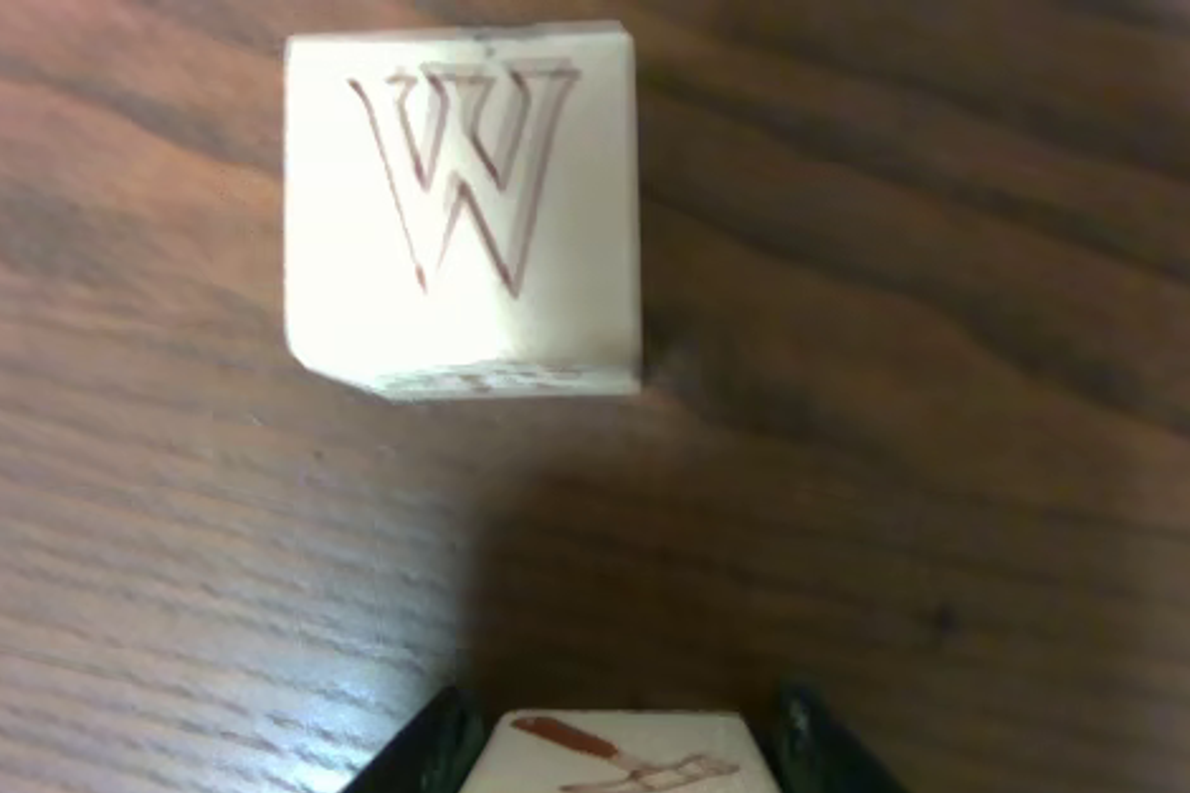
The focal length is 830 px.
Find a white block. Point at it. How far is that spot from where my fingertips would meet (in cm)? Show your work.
Where the fingertips would meet: pixel (608, 754), depth ~ 9.5 cm
White block: pixel (462, 191), depth ~ 7.2 cm
Forward = object depth - fingertip depth = 7.2 - 9.5 = -2.3 cm
Right of the fingertips ~ -1.3 cm
Down from the fingertips ~ -5.8 cm
Total distance = sqrt(forward**2 + right**2 + down**2) = sqrt((-2.3)**2 + (-1.3)**2 + (-5.8)**2) = 6.4 cm
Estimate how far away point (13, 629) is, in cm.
10.2
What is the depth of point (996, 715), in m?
0.099
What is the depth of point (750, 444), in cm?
10.1
